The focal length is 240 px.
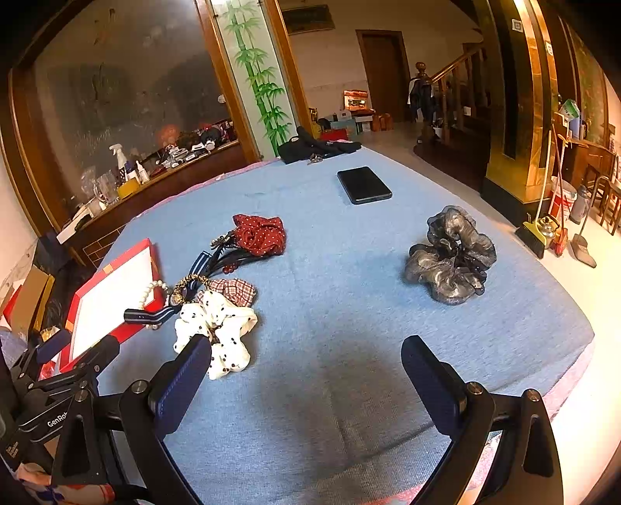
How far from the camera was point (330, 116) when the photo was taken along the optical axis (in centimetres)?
354.5

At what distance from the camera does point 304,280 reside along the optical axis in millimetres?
297

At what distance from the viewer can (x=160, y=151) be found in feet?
2.852

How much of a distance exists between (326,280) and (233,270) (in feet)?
0.473

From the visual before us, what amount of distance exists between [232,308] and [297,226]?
206mm

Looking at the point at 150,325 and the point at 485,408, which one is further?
the point at 150,325

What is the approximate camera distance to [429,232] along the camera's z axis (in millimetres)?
244

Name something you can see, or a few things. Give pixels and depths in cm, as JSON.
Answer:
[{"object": "grey scrunchie", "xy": [450, 260], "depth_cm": 21.8}, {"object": "white dotted scrunchie", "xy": [217, 330], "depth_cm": 21.4}, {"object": "dark cloth", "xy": [316, 148], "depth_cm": 65.1}, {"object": "red dotted scrunchie", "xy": [260, 235], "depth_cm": 31.9}, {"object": "black phone", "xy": [363, 185], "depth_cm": 43.9}]

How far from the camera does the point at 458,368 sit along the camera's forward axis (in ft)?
0.554

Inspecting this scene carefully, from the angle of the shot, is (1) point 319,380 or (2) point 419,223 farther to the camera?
(2) point 419,223

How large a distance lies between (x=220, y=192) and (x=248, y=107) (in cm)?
53.1

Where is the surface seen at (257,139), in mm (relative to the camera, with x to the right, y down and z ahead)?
(-221, -586, 958)

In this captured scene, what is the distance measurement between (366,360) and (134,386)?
0.189 meters

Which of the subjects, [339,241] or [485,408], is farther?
[339,241]

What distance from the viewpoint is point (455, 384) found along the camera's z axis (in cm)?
6.4

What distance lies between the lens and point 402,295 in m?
0.247

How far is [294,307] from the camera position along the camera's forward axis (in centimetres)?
26.9

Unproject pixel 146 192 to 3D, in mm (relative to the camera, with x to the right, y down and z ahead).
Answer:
(-685, -326, 813)
